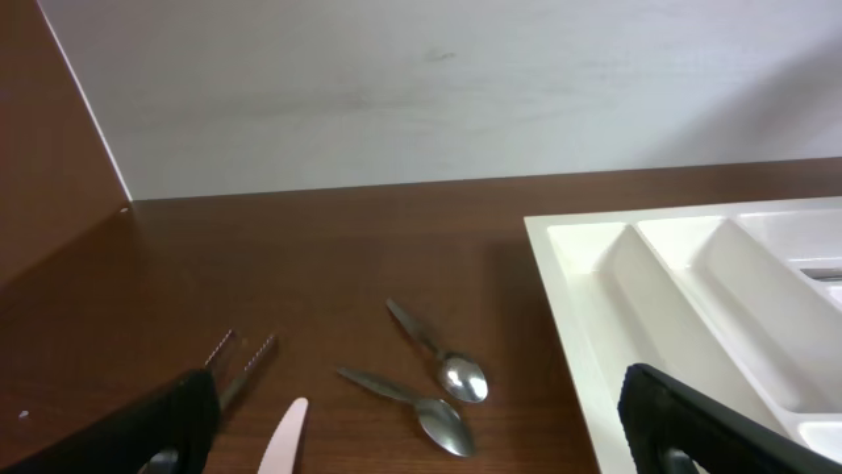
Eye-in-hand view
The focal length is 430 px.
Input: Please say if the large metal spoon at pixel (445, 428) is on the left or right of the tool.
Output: Going by the photo, right.
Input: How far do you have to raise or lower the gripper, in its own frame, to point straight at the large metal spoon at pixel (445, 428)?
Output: Moving 15.3 cm down aligns it.
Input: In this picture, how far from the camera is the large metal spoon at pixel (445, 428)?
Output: It's 26.7 cm away.
